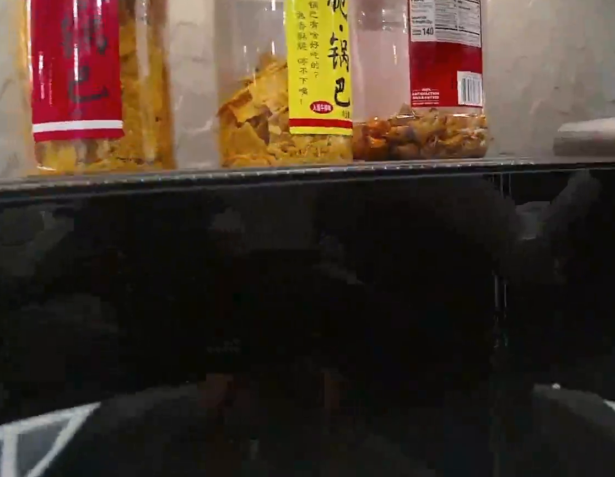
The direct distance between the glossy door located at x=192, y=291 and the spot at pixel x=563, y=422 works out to 8.8 cm.
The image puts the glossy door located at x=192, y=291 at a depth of 13.2 cm.
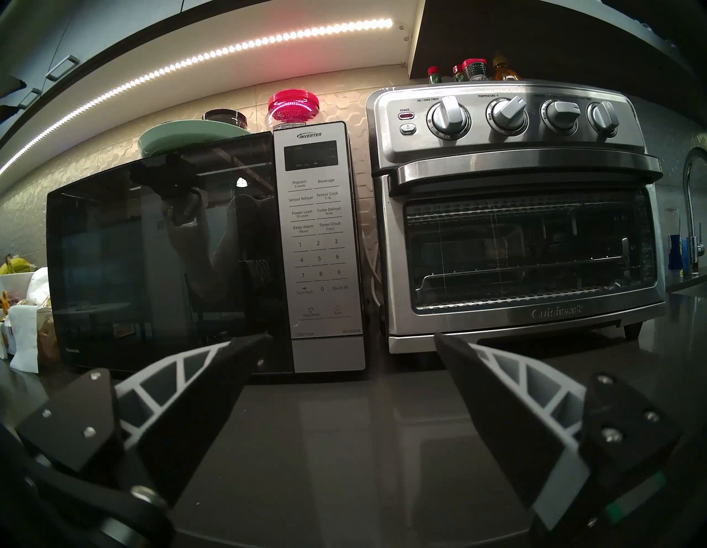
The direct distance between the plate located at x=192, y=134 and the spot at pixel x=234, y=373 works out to 33.3 cm.
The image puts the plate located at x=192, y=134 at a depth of 30.4 cm.
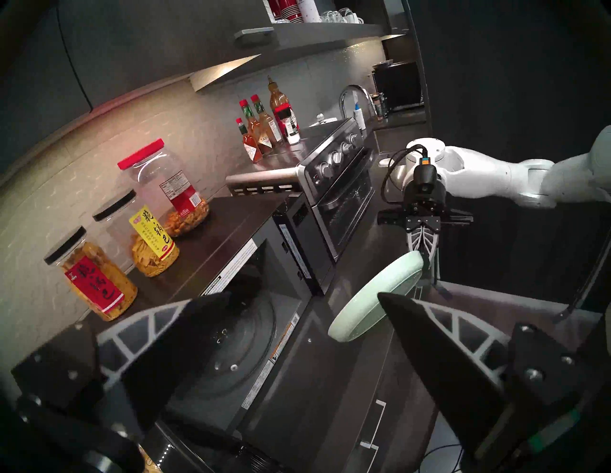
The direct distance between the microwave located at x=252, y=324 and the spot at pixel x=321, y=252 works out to 26.9 cm.
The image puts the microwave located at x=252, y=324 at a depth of 60.9 cm.
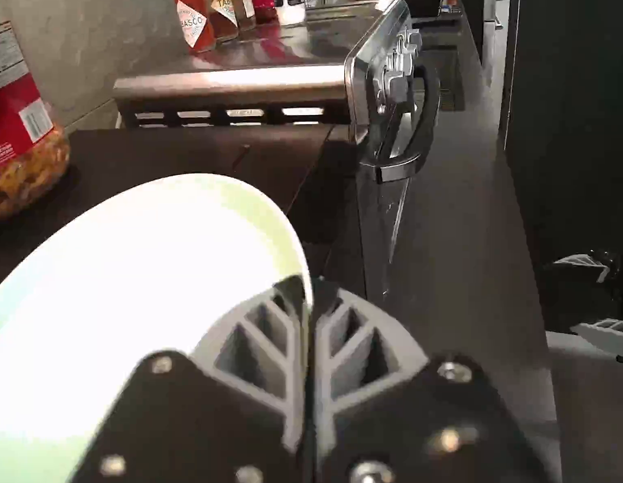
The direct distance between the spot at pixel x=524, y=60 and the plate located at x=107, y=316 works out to 93.0 cm.
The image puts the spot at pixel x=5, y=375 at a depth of 17.3 cm.
